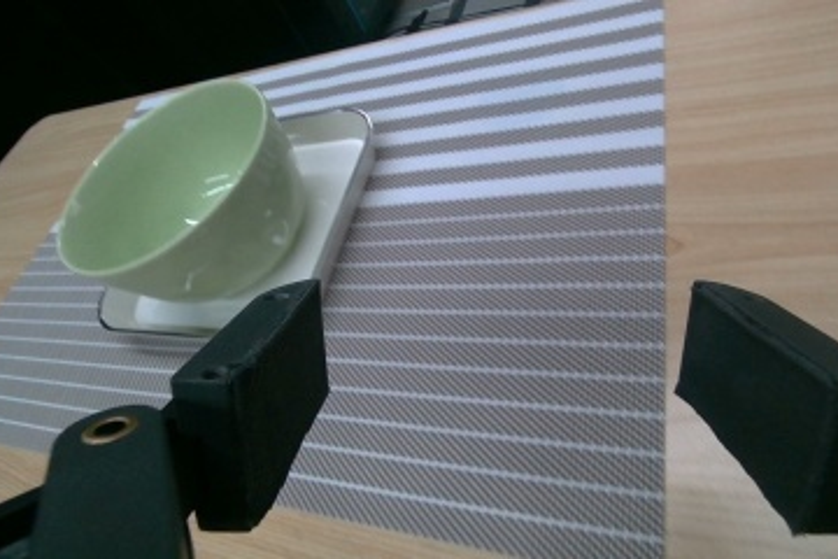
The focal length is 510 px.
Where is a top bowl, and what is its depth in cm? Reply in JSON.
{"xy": [173, 215], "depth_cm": 30.2}
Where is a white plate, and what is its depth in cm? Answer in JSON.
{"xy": [331, 133], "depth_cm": 31.5}
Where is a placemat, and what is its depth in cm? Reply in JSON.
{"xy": [485, 443], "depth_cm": 18.8}
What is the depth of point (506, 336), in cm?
20.8
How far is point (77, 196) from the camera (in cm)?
26.1
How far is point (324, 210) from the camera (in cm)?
28.6
